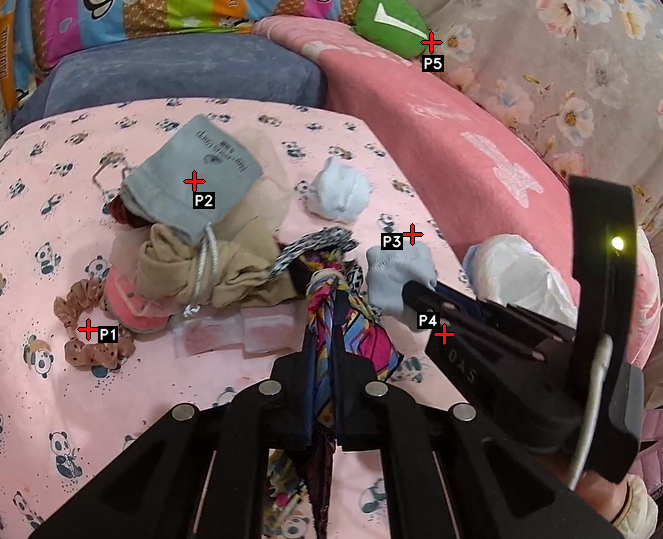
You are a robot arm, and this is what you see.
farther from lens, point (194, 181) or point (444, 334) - Point (194, 181)
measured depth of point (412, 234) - 0.331 metres
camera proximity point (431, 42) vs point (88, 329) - Point (88, 329)
